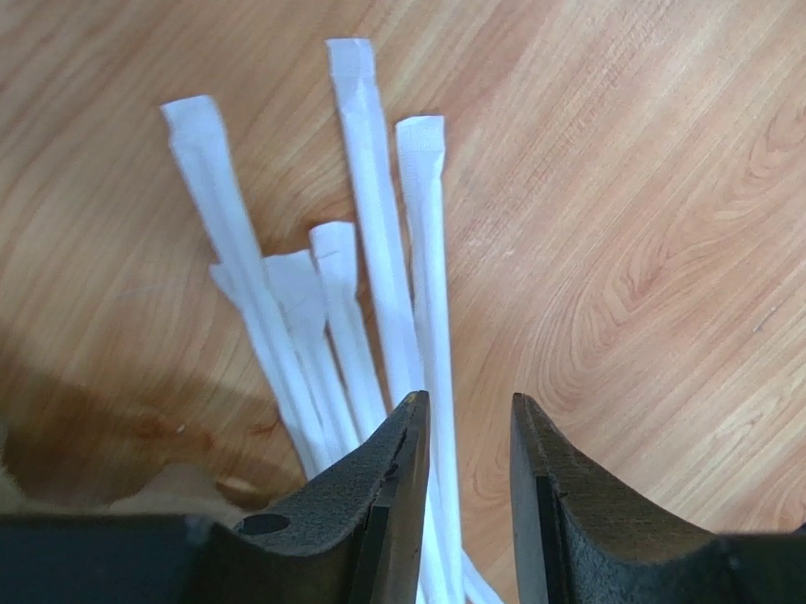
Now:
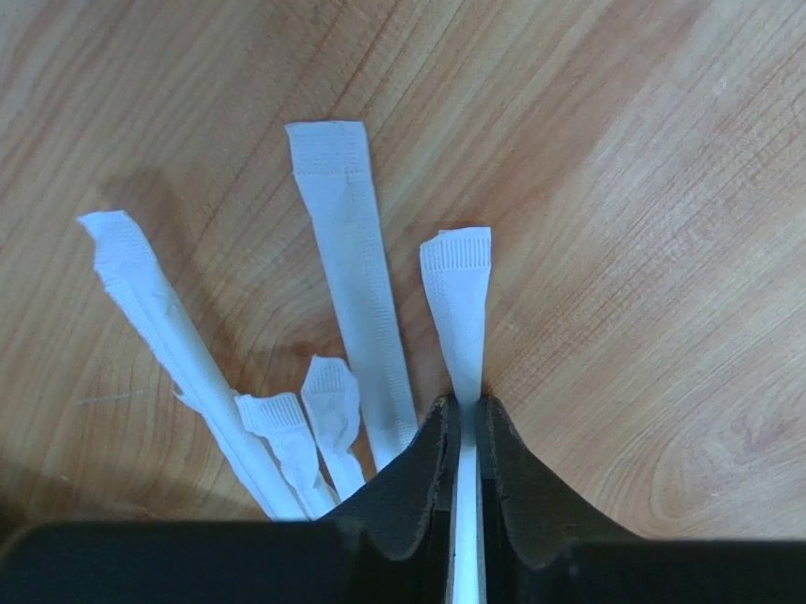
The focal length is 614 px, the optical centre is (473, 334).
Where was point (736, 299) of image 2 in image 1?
[612, 170]
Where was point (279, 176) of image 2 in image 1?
[310, 82]
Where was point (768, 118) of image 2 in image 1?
[617, 41]
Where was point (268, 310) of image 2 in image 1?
[291, 193]
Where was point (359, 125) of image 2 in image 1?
[370, 44]
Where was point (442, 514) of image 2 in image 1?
on the gripper
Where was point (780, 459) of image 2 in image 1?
[654, 304]
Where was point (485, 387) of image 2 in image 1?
[450, 251]
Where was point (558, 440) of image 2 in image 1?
[503, 299]
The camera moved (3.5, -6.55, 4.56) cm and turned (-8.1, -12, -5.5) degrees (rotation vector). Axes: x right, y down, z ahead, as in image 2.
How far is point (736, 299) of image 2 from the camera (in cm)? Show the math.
Same point in image 1: (612, 170)
Lens distortion: small
With the camera's turn undone = (612, 170) rotated by (8.1, 12, 5.5) degrees = (790, 78)
Disparity in y = 78 − 299 = -221 px
Pixels from centre = 78 − 334 = -256 px
Depth = (focal length × move down − pixels from centre × move ahead) ÷ disparity = (614 × (-6.55) − (-256) × 4.56) ÷ (-221) = (-4021.7 − (-1167.36)) ÷ (-221) = -2854.34 ÷ (-221) = 12.9 cm
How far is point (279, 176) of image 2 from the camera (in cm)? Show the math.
Same point in image 1: (310, 82)
Lens distortion: small
With the camera's turn undone = (310, 82) rotated by (8.1, 12, 5.5) degrees = (465, -26)
Disparity in y = -26 − 176 = -202 px
Pixels from centre = -26 − 334 = -360 px
Depth = (focal length × move down − pixels from centre × move ahead) ÷ disparity = (614 × (-6.55) − (-360) × 4.56) ÷ (-202) = (-4021.7 − (-1641.6)) ÷ (-202) = -2380.1 ÷ (-202) = 11.8 cm
